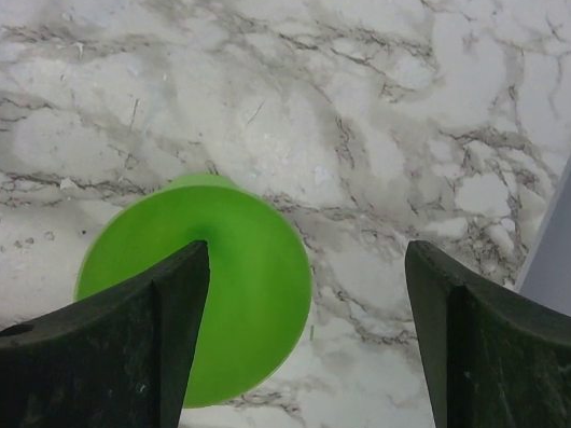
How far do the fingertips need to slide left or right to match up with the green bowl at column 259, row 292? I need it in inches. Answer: Looks like 0.8 inches left.
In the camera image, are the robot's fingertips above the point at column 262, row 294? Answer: Yes.
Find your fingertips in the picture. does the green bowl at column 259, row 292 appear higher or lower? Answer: The green bowl at column 259, row 292 is lower in the picture.
